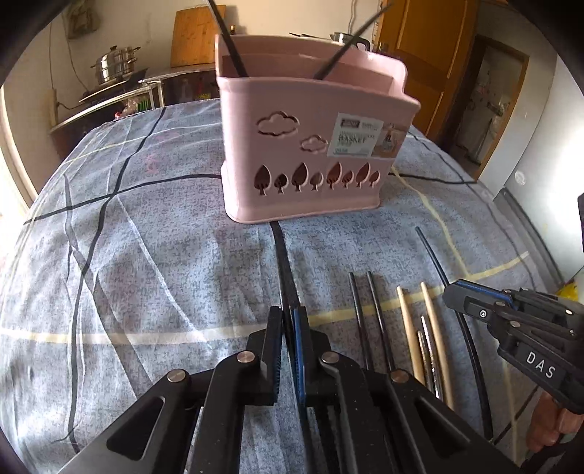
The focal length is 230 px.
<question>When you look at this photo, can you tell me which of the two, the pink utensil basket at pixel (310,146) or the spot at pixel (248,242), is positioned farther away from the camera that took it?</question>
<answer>Measured from the camera, the farther of the pink utensil basket at pixel (310,146) and the spot at pixel (248,242) is the spot at pixel (248,242).</answer>
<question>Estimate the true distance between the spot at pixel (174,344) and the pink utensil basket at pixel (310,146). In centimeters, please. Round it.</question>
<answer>The estimated distance from the pink utensil basket at pixel (310,146) to the spot at pixel (174,344) is 15 cm.</answer>
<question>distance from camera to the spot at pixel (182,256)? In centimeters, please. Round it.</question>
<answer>The spot at pixel (182,256) lies at roughly 15 cm from the camera.</answer>
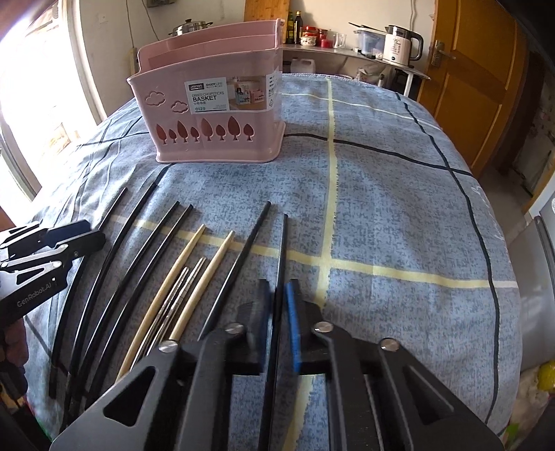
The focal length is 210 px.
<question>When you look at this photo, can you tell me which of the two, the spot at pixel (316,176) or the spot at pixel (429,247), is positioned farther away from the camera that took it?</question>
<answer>Measured from the camera, the farther of the spot at pixel (316,176) and the spot at pixel (429,247) is the spot at pixel (316,176).</answer>
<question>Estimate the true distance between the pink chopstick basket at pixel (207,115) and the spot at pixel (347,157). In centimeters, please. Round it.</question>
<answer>The estimated distance from the spot at pixel (347,157) to the pink chopstick basket at pixel (207,115) is 14 cm.</answer>
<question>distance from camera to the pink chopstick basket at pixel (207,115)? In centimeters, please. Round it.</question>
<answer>The pink chopstick basket at pixel (207,115) lies at roughly 17 cm from the camera.</answer>
